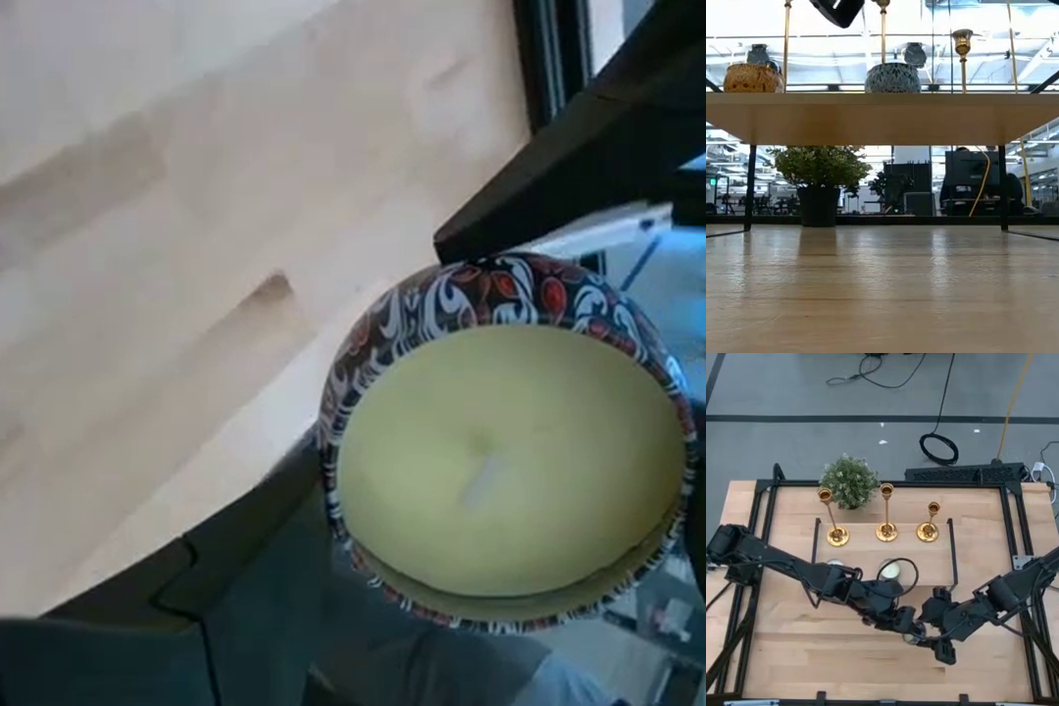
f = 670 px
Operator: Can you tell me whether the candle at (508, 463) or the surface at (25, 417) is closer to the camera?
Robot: That's the candle at (508, 463).
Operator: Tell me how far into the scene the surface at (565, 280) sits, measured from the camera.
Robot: Roughly 0.095 m.
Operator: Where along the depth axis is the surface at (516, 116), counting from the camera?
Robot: Close to 0.476 m.
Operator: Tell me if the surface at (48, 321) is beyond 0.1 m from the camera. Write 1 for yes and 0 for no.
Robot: 1
